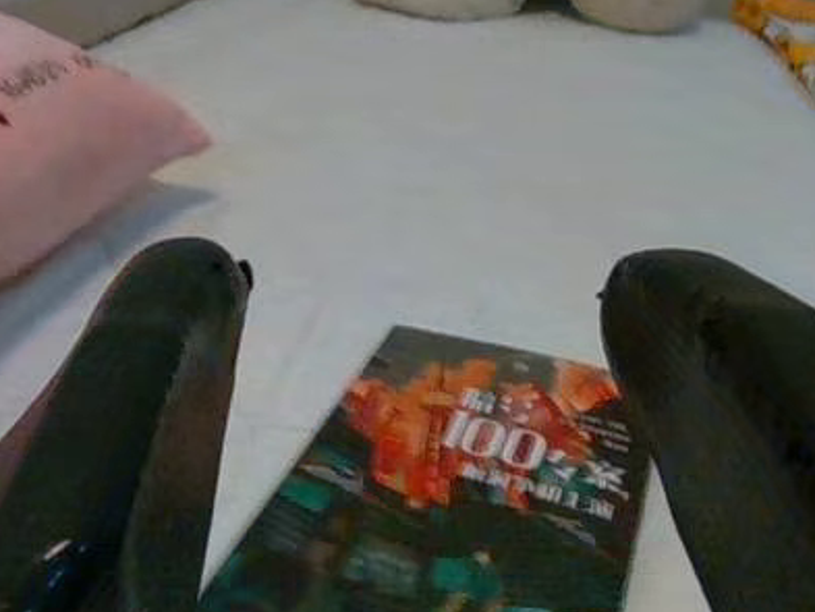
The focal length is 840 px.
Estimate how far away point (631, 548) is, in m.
0.326
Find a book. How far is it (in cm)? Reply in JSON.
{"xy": [446, 534], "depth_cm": 33.1}
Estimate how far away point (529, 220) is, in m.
0.595
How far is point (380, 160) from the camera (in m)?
0.678
